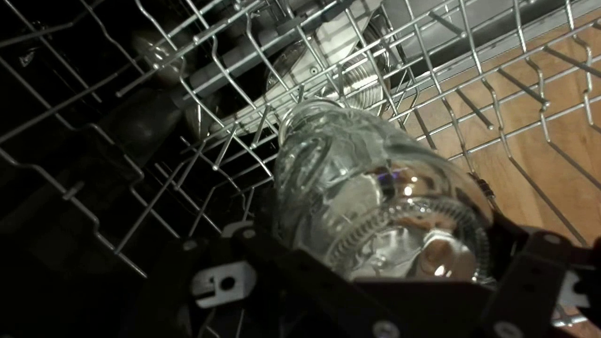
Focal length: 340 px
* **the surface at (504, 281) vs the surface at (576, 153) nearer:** the surface at (504, 281)
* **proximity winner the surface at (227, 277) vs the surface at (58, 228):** the surface at (227, 277)
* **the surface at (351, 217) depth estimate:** 0.13 m
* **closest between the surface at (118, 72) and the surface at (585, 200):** the surface at (118, 72)
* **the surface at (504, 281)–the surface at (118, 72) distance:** 0.39 m
